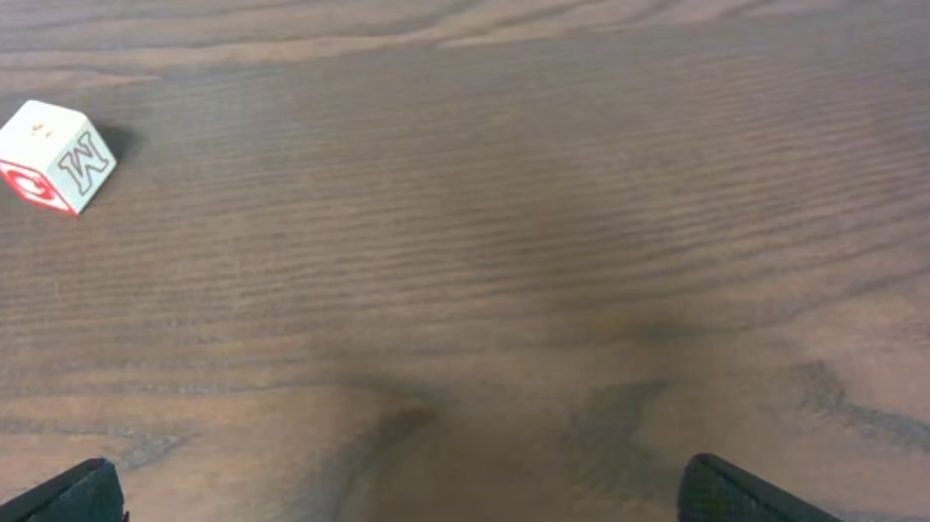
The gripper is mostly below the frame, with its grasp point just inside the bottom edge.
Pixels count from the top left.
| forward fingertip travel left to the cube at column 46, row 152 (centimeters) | 14.7 |
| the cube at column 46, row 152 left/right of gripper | left |
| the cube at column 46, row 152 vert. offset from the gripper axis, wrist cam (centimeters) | up 3.0 |
